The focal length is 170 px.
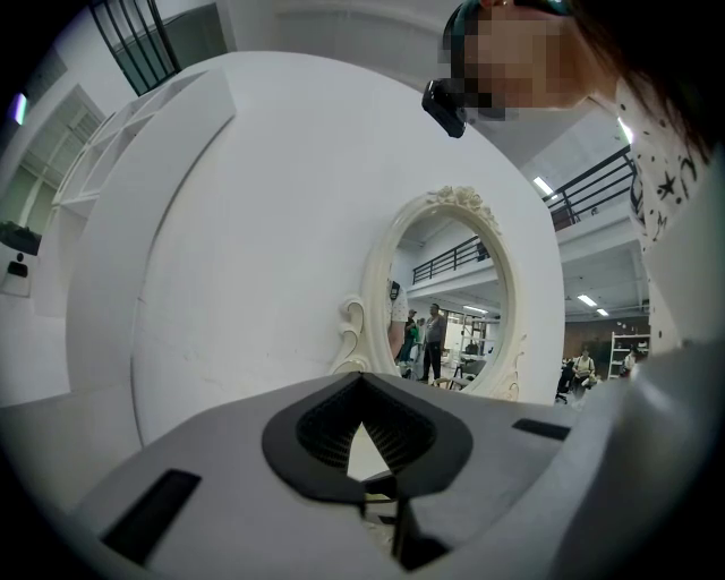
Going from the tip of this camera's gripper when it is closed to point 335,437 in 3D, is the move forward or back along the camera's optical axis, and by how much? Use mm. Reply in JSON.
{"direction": "back", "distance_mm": 37}

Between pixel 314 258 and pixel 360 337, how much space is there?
0.22 metres

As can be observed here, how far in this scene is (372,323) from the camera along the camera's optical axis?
0.36 meters

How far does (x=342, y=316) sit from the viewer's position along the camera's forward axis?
391 mm

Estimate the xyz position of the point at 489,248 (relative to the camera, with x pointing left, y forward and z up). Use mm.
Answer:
(-450, 512, 147)

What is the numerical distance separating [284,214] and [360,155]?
31.5 centimetres

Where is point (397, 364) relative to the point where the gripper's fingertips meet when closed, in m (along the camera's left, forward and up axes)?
(-0.074, 0.269, -0.121)

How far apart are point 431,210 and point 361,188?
0.21 m

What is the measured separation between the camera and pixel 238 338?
14.41 inches

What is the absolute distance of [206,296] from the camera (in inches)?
14.34

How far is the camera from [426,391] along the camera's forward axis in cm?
8.1

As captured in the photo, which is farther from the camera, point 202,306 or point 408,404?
point 202,306

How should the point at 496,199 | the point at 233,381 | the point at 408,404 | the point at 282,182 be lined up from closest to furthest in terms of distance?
the point at 408,404, the point at 233,381, the point at 282,182, the point at 496,199

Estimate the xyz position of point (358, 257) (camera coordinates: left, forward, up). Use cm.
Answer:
(0.9, 41.7, 8.1)

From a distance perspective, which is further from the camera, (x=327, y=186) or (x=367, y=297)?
(x=327, y=186)

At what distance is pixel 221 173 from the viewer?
1.342 feet

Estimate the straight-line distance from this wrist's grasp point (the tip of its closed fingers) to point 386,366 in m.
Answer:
0.28

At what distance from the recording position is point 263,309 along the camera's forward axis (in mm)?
382

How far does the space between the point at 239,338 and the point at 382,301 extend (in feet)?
1.19

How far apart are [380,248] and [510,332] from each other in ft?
1.63

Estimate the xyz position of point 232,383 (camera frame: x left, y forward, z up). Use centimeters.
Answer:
(33.4, 34.8, -24.1)

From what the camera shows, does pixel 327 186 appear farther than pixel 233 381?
Yes

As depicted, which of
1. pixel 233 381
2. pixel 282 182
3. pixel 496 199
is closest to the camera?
pixel 233 381

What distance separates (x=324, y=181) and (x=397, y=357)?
0.51 meters

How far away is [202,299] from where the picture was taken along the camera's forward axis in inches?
14.21

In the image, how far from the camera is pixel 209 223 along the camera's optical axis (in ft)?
1.27

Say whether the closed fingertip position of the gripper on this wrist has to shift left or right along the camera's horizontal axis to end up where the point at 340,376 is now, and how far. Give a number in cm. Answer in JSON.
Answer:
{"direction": "left", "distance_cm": 2.2}
